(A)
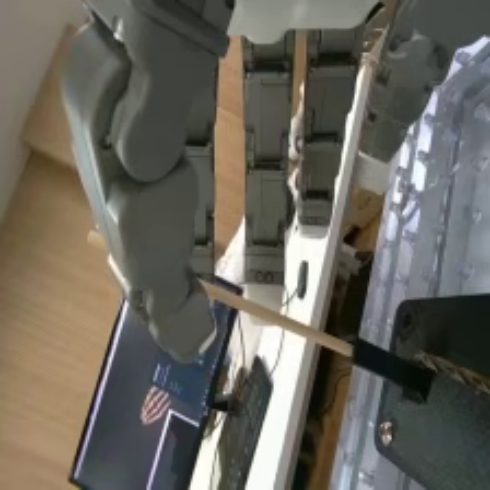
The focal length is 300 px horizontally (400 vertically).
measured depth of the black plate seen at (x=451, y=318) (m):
0.15
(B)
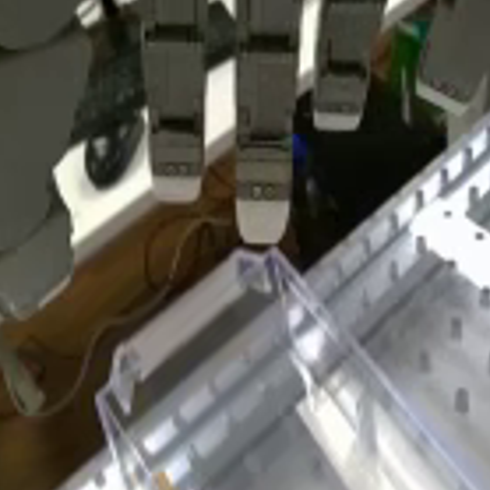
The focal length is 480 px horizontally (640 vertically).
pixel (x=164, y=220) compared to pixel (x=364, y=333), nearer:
pixel (x=364, y=333)
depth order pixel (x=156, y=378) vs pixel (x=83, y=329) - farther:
pixel (x=83, y=329)
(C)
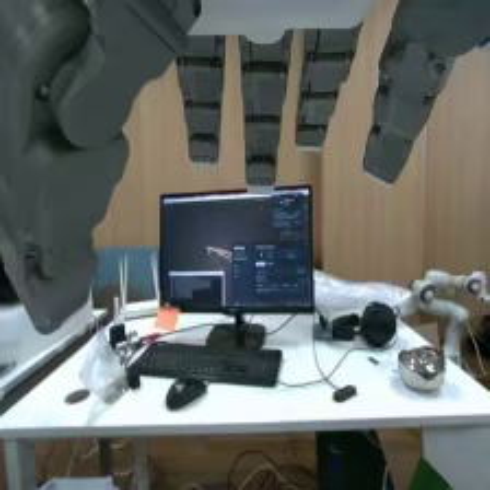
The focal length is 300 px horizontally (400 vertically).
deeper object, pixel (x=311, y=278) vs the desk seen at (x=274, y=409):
pixel (x=311, y=278)
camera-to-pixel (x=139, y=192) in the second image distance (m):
0.57
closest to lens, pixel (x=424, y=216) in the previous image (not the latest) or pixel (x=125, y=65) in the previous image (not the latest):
pixel (x=424, y=216) in the previous image (not the latest)
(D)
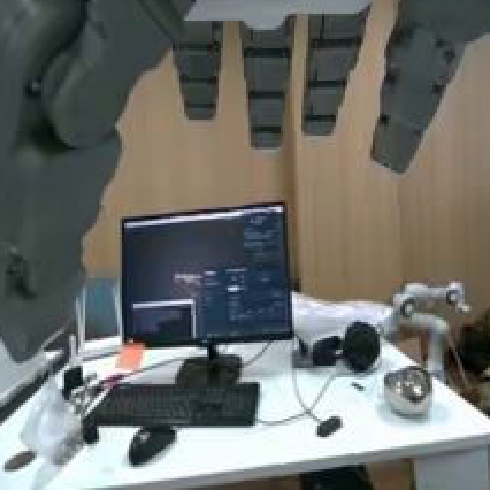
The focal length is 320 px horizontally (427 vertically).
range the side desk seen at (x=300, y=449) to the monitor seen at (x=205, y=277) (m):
0.49
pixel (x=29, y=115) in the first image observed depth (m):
2.34
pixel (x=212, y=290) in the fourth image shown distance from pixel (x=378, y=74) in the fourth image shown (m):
2.21
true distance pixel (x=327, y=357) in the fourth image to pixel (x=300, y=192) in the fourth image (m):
1.62
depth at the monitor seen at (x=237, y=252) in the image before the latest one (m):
1.05
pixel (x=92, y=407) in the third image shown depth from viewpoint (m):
0.74
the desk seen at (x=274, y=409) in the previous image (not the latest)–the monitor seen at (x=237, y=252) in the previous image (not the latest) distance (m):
0.45
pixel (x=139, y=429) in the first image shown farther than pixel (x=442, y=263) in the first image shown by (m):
0.65
